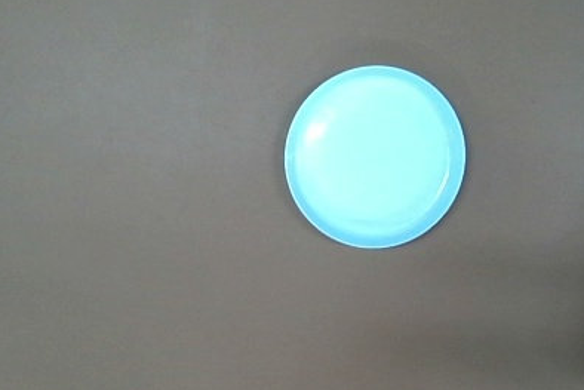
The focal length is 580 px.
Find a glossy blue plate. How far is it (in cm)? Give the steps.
Position in the image: (374, 157)
Endpoints: (310, 222), (439, 93)
Apparent size = √((439 − 310)² + (222 − 93)²) = 182 px
Physical size ≈ 18.5 cm
Depth = focal length × physical size ÷ apparent size = 580 × 18.5 ÷ 182 = 59.0 cm
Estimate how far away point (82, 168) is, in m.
0.638
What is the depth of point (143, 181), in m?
0.635
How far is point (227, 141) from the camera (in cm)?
62.0
